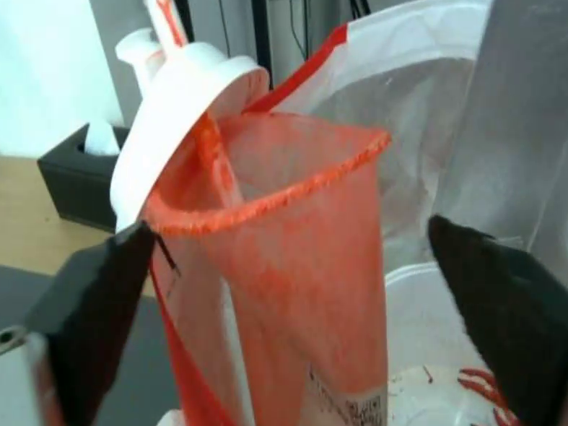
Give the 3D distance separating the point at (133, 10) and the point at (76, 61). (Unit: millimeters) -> ~141 mm
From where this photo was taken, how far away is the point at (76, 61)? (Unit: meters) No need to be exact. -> ~0.69 m
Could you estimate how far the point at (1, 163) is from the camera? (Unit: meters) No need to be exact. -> ~0.83 m
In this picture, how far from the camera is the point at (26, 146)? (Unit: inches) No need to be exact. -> ~33 in
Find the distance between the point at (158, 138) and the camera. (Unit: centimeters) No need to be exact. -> ~15 cm
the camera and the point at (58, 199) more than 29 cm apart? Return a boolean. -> true
